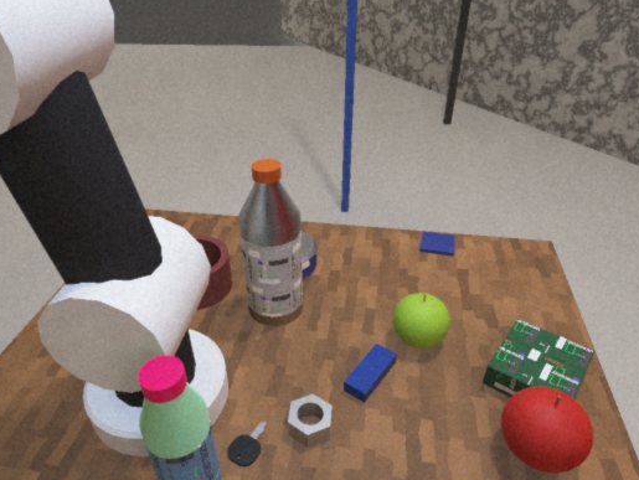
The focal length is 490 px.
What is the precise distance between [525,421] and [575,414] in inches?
1.49

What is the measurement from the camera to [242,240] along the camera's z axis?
518mm

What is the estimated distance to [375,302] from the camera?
0.603 meters

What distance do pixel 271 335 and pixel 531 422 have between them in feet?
0.906

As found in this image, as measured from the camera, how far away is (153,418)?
0.318 metres

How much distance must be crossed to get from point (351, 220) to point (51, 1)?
1.886 m

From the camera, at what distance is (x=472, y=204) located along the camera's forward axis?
2.245 m

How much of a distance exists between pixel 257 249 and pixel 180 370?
0.206 metres

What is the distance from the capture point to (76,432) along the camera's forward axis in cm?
44.7

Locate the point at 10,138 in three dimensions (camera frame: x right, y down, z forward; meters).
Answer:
(-0.189, -0.062, 0.287)

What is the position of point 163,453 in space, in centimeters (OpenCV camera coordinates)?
(-10.8, 14.8, 32.8)

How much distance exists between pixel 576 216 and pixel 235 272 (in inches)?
76.08

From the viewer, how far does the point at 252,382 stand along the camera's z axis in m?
0.499

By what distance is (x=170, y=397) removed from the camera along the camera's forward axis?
12.24 inches

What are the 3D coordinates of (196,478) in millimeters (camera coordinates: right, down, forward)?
(-92, 177, 353)

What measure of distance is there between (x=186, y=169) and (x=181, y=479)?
2357 mm

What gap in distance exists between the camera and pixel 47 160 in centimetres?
29.9

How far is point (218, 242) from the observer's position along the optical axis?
62.5 cm
